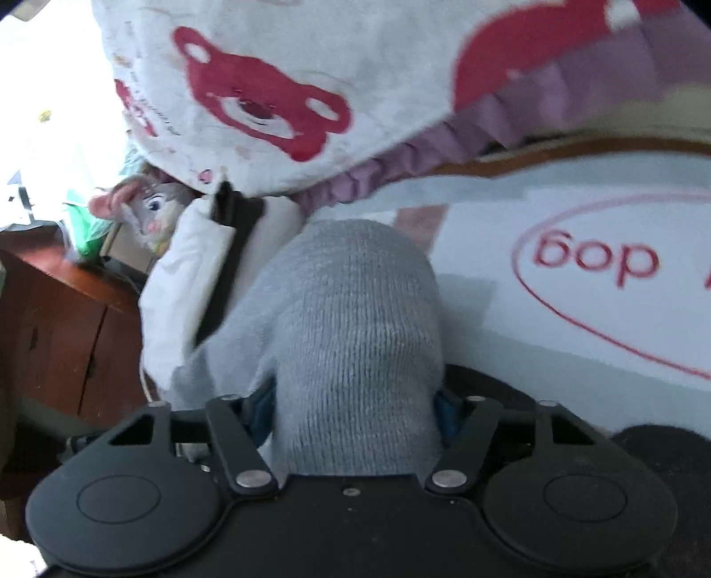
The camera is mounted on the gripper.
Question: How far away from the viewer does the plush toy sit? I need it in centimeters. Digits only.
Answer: 71.9

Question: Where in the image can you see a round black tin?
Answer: not in view

